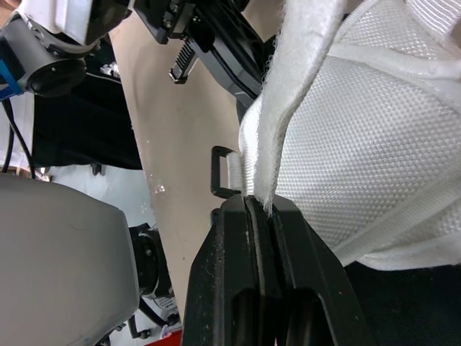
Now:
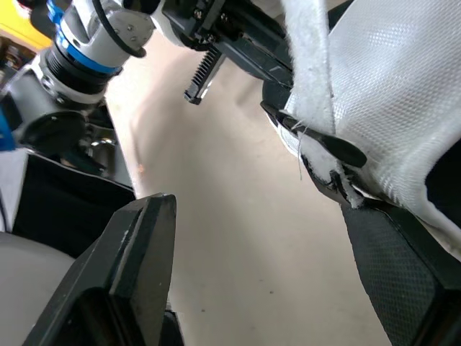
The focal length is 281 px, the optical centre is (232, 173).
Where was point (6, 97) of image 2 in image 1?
[2, 43]
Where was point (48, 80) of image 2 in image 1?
[38, 32]
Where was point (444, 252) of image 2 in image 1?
on the gripper
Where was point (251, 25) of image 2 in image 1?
[220, 35]
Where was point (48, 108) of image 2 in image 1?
[46, 59]
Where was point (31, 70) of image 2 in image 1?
[18, 12]
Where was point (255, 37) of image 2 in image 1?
[226, 50]
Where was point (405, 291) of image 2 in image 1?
on the gripper
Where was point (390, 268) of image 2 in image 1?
on the gripper
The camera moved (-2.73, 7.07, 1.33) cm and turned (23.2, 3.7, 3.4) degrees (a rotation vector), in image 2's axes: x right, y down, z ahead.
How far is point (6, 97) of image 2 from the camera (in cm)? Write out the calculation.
Same point in image 1: (2, 43)
Lens distortion: small
With the camera's turn undone = (2, 43) rotated by (-23.2, -3.7, -3.4) degrees = (-12, 175)
Shift in y = 175 - 97 = 78 px
Pixels from centre = 175 - 173 = 2 px
Depth = (focal length × move down - pixels from centre × move ahead) / shift = (281 × 7.07 - 2 × 1.33) / 78 = (1986.67 - 2.66) / 78 = 1984.01 / 78 = 25.4 cm
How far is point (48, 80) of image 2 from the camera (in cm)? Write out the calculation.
Same point in image 1: (38, 32)
Lens distortion: small
With the camera's turn undone = (38, 32) rotated by (-23.2, -3.7, -3.4) degrees = (27, 164)
Shift in y = 164 - 80 = 84 px
Pixels from centre = 164 - 173 = -9 px
Depth = (focal length × move down - pixels from centre × move ahead) / shift = (281 × 7.07 - (-9) × 1.33) / 84 = (1986.67 - (-11.97)) / 84 = 1998.64 / 84 = 23.8 cm
